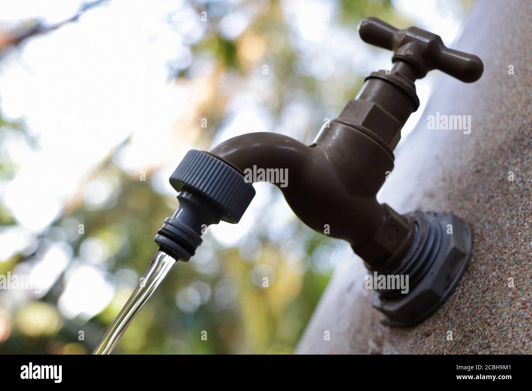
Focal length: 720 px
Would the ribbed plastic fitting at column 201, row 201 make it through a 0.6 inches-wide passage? No.
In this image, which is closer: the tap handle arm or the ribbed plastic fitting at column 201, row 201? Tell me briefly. The ribbed plastic fitting, it seems.
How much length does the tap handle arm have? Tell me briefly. Probably 2.2 inches.
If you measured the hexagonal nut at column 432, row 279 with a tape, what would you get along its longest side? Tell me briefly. About 2.0 inches, I think.
